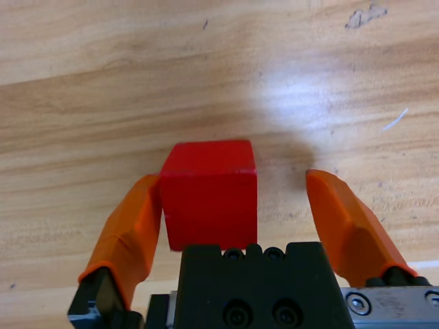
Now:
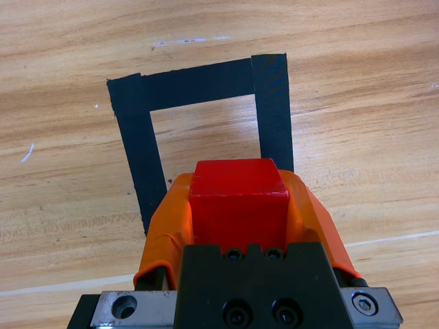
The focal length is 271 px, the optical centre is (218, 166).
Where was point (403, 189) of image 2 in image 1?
out of view
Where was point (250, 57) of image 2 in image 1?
out of view
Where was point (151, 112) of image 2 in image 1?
out of view
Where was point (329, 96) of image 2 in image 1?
out of view
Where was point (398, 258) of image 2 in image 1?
out of view
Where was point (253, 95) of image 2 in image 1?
out of view
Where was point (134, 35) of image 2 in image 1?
out of view
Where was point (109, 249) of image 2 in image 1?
[435, 232]
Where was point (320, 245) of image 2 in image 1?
on the gripper
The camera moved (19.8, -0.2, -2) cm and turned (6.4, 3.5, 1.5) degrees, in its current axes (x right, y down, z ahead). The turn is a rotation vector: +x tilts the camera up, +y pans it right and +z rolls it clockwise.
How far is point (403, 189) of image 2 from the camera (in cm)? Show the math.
Match in image 1: out of view, so can't triangulate
Depth ~ 17.8 cm
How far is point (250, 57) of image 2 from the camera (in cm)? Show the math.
Match in image 1: out of view, so can't triangulate
Depth ~ 15.1 cm
